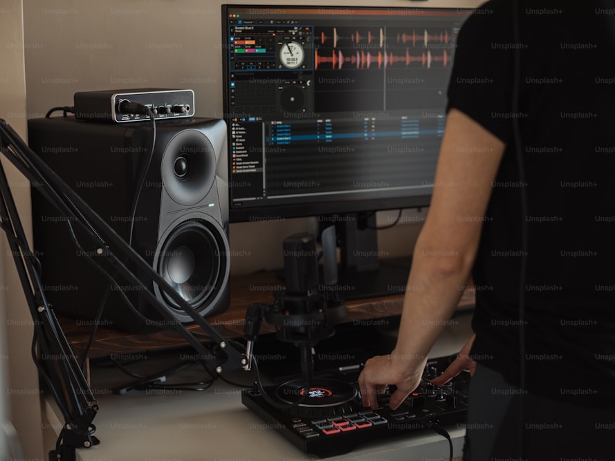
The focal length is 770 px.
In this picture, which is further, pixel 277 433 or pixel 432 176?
pixel 432 176

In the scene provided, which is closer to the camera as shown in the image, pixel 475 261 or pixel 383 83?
pixel 475 261

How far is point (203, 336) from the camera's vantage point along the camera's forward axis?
104 cm

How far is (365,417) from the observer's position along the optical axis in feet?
3.97

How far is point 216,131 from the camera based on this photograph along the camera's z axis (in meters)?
1.32

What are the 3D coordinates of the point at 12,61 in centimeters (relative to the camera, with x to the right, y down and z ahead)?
(-49, -28, 127)

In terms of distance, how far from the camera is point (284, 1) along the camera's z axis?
5.02 feet

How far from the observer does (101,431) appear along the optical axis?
125cm

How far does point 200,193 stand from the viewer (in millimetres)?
1305

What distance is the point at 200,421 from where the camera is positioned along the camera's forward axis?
1.30 meters

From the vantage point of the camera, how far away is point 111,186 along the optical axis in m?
1.24

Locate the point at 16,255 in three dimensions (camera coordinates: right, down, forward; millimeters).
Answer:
(-392, 34, 1037)

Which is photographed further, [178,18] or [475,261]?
[178,18]

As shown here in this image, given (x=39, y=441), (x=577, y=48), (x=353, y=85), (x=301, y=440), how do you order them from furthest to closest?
(x=353, y=85), (x=39, y=441), (x=301, y=440), (x=577, y=48)

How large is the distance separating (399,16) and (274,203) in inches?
19.2

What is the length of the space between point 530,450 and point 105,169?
774 millimetres

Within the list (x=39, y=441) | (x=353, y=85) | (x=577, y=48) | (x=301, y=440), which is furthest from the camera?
(x=353, y=85)

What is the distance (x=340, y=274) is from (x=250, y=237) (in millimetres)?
228

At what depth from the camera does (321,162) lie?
1600 millimetres

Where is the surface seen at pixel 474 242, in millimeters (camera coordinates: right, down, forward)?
(189, 13, 873)

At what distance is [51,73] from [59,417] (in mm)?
703

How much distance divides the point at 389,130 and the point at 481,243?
2.66 feet

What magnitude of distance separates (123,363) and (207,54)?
2.26 ft
